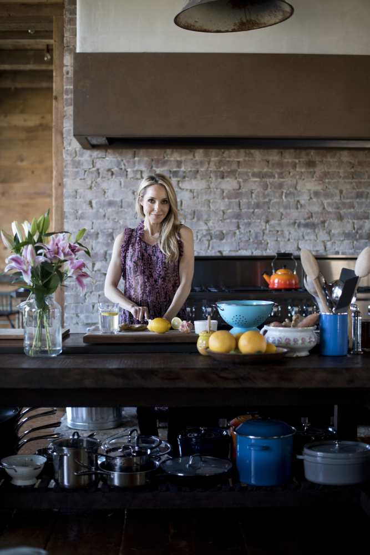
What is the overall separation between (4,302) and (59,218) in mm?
2896

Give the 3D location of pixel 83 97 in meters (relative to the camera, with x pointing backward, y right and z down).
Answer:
(-3.58, -0.72, -1.28)

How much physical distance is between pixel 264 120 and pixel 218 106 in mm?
353

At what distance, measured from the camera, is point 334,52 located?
372 cm

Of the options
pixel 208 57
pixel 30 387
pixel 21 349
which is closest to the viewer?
pixel 30 387

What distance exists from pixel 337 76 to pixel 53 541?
3.44 m

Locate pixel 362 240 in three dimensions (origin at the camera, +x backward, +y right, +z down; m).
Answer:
(-4.22, 1.49, -0.31)

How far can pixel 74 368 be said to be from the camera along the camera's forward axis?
1492mm

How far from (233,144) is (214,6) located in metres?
2.02

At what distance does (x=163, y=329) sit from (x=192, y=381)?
0.41 metres

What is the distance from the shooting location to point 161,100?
362 cm

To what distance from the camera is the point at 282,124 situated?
3648 mm

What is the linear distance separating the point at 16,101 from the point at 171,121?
377 cm

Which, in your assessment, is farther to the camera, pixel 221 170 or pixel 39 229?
pixel 221 170

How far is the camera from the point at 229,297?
360cm

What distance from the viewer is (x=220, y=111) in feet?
11.9

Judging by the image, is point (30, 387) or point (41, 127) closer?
point (30, 387)

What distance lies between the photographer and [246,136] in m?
3.66

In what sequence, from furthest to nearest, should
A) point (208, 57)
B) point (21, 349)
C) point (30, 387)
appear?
point (208, 57), point (21, 349), point (30, 387)

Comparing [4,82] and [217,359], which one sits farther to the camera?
[4,82]

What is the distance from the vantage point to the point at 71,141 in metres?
4.09

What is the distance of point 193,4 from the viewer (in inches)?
72.3

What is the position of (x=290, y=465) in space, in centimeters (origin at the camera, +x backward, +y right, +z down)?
(-172, 36, 64)
